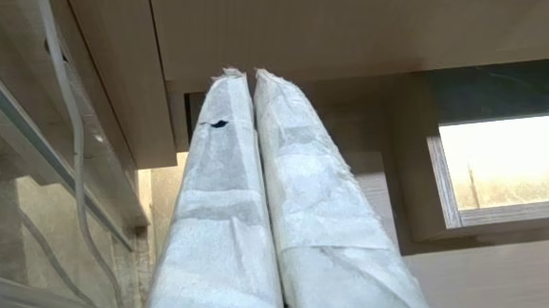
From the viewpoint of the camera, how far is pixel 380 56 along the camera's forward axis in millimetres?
577

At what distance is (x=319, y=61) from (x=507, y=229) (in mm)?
319

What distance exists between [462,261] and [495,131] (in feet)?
0.579

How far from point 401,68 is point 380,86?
0.459ft

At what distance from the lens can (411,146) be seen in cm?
70.9

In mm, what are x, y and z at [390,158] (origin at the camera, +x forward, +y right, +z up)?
(765, 137, -5)

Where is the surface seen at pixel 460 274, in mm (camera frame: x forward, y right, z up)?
(736, 209, -138)

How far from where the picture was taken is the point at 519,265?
2.450 feet

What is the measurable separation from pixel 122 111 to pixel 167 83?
0.230 ft

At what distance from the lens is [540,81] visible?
2.748 feet

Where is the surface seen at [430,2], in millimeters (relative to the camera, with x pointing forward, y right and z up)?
(481, 118, 118)

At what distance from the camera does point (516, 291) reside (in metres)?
0.737

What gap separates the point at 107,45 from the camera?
0.469 meters

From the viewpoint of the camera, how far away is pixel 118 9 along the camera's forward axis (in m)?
0.419

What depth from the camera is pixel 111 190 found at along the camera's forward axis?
2.163 ft

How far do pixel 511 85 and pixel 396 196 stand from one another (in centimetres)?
22.9

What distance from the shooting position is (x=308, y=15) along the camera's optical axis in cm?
47.4
